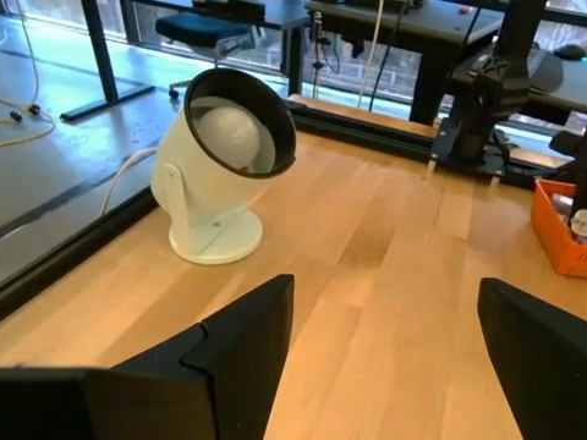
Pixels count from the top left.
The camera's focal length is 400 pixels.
Need depth of the orange tray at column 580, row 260 from the camera. (in centimeters) Roughly is fine. Digits only.
Answer:
46
Which way is the orange tray from the fingertips, left or right, and how far, in centimeters? Roughly is fine. Digits only. Use signs: + is right.
Answer:
26
